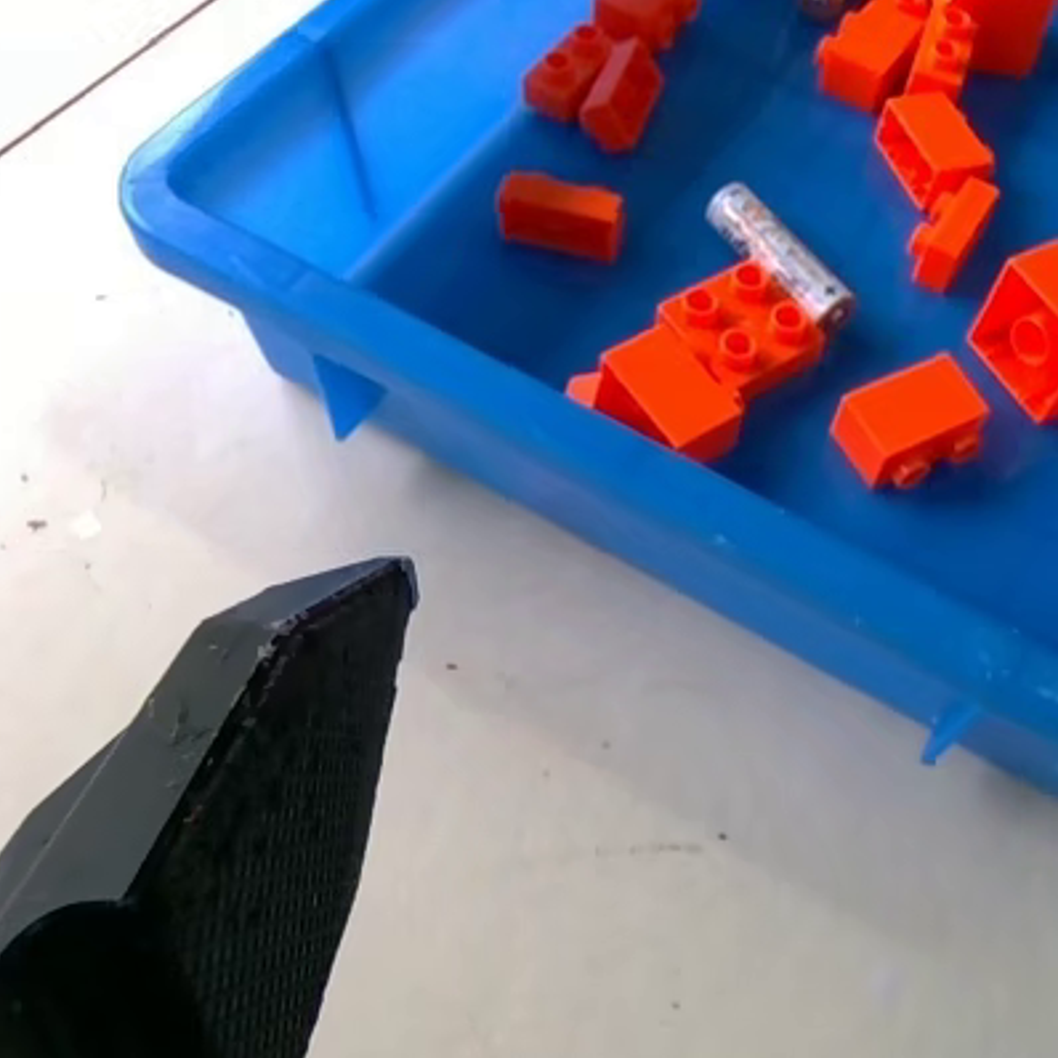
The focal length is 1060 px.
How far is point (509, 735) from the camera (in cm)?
21.0
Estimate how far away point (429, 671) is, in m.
0.214
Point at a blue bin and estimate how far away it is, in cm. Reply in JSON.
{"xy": [317, 192], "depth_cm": 23.6}
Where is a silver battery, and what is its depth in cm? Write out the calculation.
Pixel: (737, 211)
Endpoints: (715, 193), (845, 319)
Size in the image = sqrt((845 - 715)^2 + (319 - 193)^2) = 181 px
Actual size ≈ 4.7 cm
Depth = focal length * actual size / size in the image = 1060 * 4.7 / 181 = 27.5 cm
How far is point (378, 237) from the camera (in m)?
0.260
